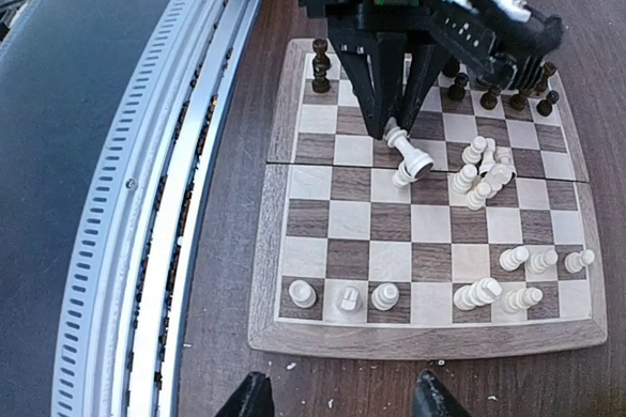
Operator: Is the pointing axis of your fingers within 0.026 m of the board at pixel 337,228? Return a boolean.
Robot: False
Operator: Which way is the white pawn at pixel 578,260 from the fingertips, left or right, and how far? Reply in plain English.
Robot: The side offset from the fingertips to the white pawn at pixel 578,260 works out to 0.187 m right.
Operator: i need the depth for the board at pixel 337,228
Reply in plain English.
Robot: In camera coordinates, the board at pixel 337,228 has a depth of 0.265 m.
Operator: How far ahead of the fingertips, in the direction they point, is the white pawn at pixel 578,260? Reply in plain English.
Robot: The approach-axis offset between the TCP and the white pawn at pixel 578,260 is 0.134 m.
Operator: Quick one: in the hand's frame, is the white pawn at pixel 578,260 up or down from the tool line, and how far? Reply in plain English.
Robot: In gripper coordinates, the vertical correction needed to align with the white pawn at pixel 578,260 is 0.055 m down.
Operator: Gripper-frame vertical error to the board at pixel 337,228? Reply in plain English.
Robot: The TCP, moving up or down in the gripper's own frame to center on the board at pixel 337,228, needs to go 0.042 m down.
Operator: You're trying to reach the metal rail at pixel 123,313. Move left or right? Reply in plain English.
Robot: The metal rail at pixel 123,313 is positioned to the gripper's left.
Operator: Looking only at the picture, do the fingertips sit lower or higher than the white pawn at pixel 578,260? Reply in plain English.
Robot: The fingertips are lower in the picture.
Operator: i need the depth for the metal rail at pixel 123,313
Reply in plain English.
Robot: Seen from the camera, the metal rail at pixel 123,313 lies at a depth of 0.262 m.
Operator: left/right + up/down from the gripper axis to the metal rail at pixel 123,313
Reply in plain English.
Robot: To line the gripper up with the metal rail at pixel 123,313 in its own frame, it should move 0.182 m left and 0.111 m down.
